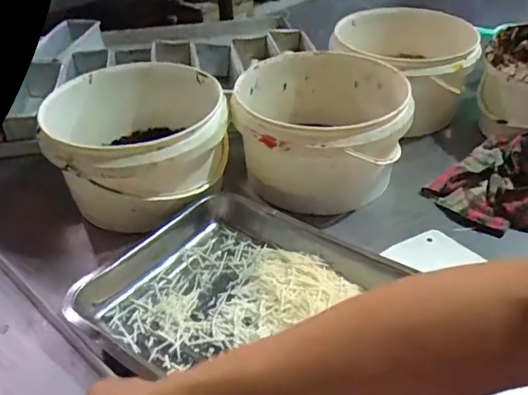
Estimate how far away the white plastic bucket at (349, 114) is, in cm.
67.2
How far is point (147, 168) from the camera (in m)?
0.580
